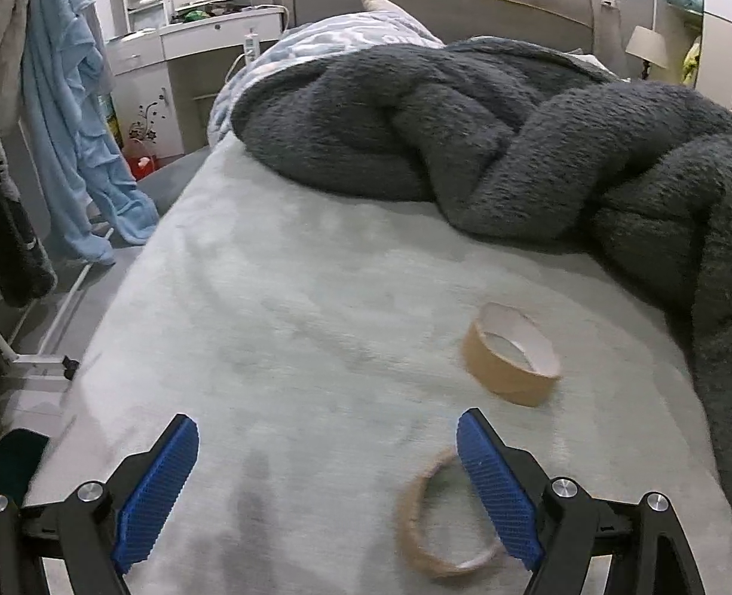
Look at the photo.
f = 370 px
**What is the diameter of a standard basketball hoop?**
A standard basketball hoop has an inner diameter of 18 inches, or about 46 centimetres.

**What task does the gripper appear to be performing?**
The gripper appears to be reaching for one of the tan rings on the bed.

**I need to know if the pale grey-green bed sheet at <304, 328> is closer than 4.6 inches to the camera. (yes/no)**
No

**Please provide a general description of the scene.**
The photo shows a bed with a pale sheet and a thick, dark grey blanket bunched up towards its far end. Two tan rings rest on the sheet near a gripper with blue-padded fingers. Light blue fabric hangs on the left, and a white desk and a lamp are visible in the background.

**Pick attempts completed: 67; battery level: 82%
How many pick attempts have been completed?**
A total of 67 pick attempts have been completed.

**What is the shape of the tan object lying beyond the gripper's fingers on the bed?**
It is a short, hollow ring, open at both ends.

